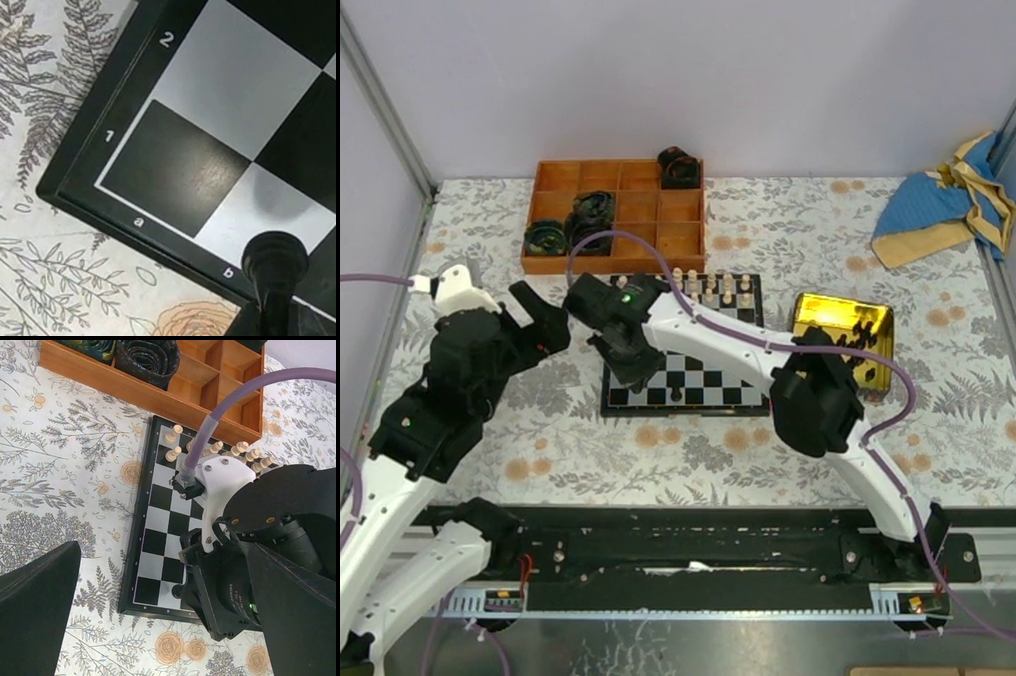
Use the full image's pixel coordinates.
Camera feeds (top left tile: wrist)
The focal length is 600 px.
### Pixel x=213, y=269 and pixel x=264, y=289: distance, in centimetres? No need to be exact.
Close to 4cm.

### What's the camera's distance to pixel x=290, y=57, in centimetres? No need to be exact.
Looks like 15cm.

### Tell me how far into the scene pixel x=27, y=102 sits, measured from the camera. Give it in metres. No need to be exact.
It's roughly 0.19m from the lens.

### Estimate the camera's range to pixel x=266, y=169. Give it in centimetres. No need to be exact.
Its depth is about 17cm.

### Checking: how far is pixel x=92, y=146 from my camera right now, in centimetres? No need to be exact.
That's 17cm.

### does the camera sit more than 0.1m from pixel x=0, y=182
Yes.

